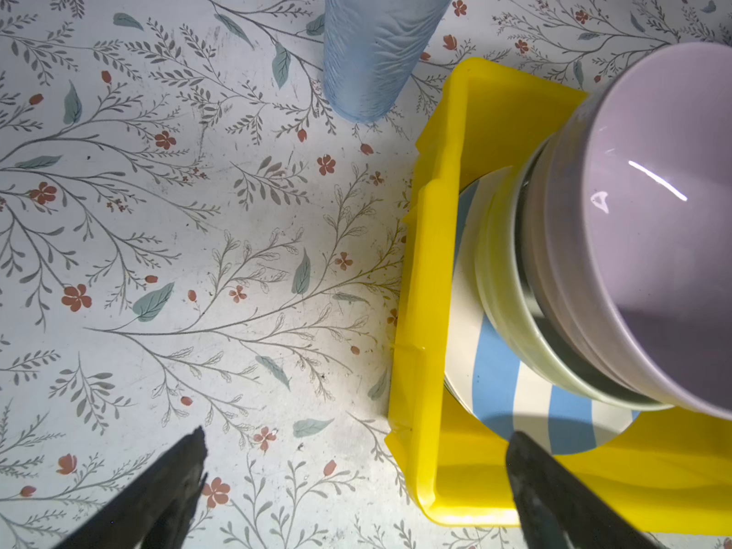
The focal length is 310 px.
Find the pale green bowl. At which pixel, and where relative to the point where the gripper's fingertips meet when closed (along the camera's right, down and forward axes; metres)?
[502, 266], offset (0.076, -0.055, 0.070)

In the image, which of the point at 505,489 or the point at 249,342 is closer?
the point at 505,489

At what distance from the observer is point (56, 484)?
19.6cm

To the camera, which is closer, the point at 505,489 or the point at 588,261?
the point at 588,261

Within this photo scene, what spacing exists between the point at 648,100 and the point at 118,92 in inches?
13.34

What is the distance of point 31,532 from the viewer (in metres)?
0.190

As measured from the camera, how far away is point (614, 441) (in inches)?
11.21

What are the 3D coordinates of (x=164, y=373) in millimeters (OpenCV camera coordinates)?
(-147, 67, 218)

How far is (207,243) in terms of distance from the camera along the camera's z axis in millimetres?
235

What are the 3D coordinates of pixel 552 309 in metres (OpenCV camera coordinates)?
(0.081, 0.014, 0.140)

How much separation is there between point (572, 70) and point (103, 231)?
0.463 m

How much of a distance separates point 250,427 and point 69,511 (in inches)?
4.81

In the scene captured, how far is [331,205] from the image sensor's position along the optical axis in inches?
10.27

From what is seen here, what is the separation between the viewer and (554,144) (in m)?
0.145

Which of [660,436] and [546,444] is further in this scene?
[660,436]

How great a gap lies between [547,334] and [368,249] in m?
0.148

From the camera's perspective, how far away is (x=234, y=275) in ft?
0.776

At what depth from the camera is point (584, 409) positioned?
0.235 meters
